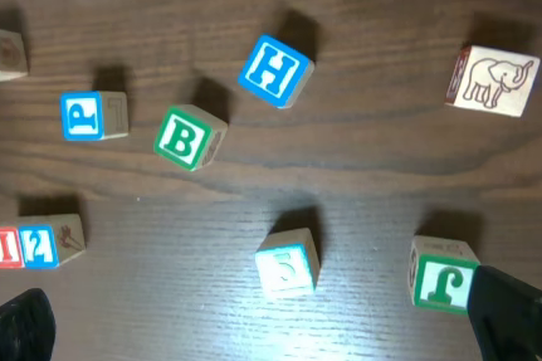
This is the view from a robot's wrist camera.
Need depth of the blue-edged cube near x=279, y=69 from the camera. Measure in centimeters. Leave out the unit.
21.9
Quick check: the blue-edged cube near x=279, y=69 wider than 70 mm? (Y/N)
N
